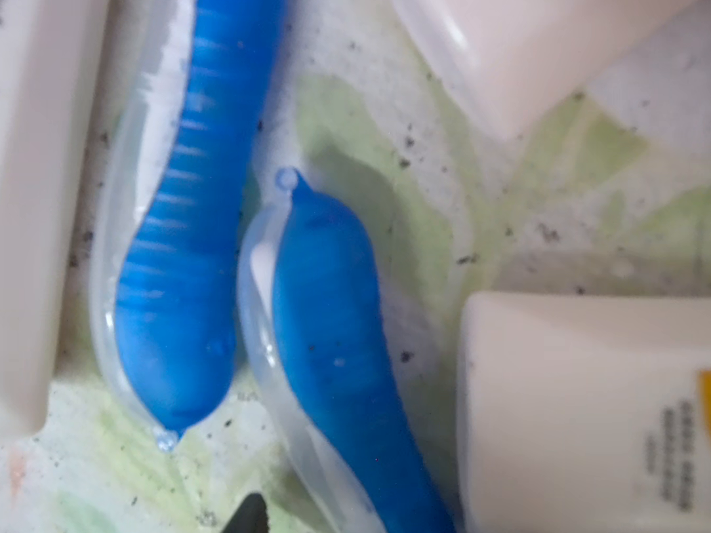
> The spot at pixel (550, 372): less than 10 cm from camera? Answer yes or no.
yes
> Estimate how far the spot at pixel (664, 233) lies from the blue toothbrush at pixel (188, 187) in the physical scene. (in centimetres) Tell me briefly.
About 8.7 cm apart.
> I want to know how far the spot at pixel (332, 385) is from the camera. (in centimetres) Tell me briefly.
It's 8.2 cm away.
